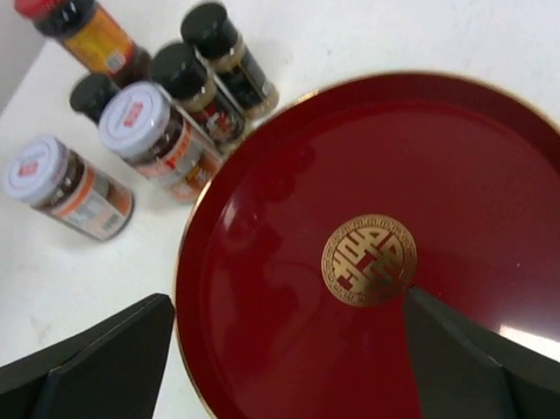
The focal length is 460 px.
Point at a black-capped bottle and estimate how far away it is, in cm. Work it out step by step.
Location: (207, 28)
Opposite edges: (213, 71), (248, 49)
Apparent span = √((248 - 213)² + (71 - 49)²) = 41 px
Actual span ≈ 3.4 cm
Distance from the camera = focal length × actual span / apparent span = 460 × 3.4 / 41 = 38.1 cm
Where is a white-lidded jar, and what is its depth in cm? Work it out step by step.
Location: (48, 177)
Opposite edges: (52, 216), (88, 164)
Apparent span = √((88 - 52)² + (216 - 164)²) = 63 px
Actual span ≈ 5.4 cm
Distance from the camera = focal length × actual span / apparent span = 460 × 5.4 / 63 = 39.4 cm
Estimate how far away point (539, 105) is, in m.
0.334
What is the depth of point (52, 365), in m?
0.086
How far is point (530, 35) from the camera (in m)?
0.360
